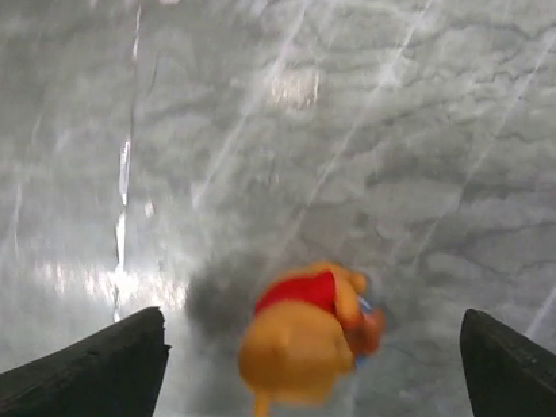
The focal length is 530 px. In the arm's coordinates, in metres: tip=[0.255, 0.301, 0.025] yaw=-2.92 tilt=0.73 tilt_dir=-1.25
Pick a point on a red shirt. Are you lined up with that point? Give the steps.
Red shirt: at (299, 291)
Where the gripper would land if lowered vertically: (312, 322)
Error right in the picture ≈ -0.001 m
Error up in the picture ≈ 0.012 m
Picture right, in the arm's axes = (cos(yaw), sin(yaw)) = (cos(-2.92), sin(-2.92)) = (-0.976, -0.220)
Picture up, in the arm's axes = (-sin(yaw), cos(yaw)) = (0.220, -0.976)
Move = error right × picture right + error up × picture up = -0.001 × (-0.976, -0.220) + 0.012 × (0.220, -0.976) = (0.004, -0.011) m
Target = tip + move = (0.255, 0.301) + (0.004, -0.011) = (0.259, 0.290) m
Distance to move = √(0.004² + (-0.011)²) = 0.012 m
Lined up (within 0.02 m)? 0.012 < 0.02, so yes
